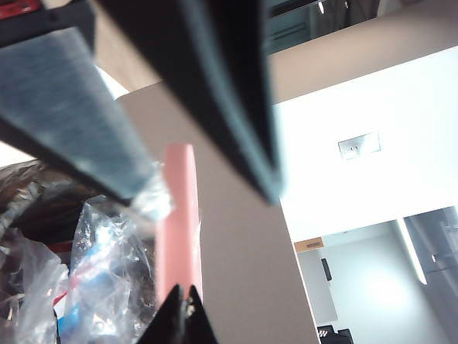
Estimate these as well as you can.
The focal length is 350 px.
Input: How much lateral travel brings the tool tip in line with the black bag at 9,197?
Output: Left 0.088 metres
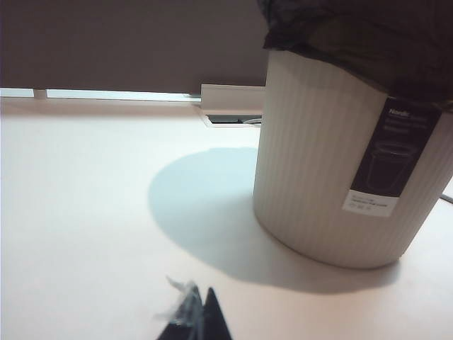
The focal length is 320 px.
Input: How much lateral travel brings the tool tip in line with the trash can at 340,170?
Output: Right 0.098 metres
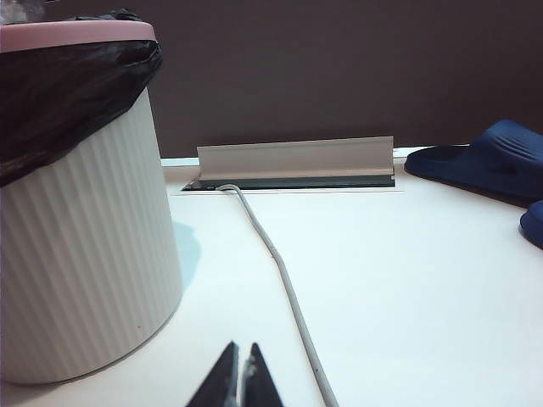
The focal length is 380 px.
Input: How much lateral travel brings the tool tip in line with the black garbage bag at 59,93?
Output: Left 0.130 metres
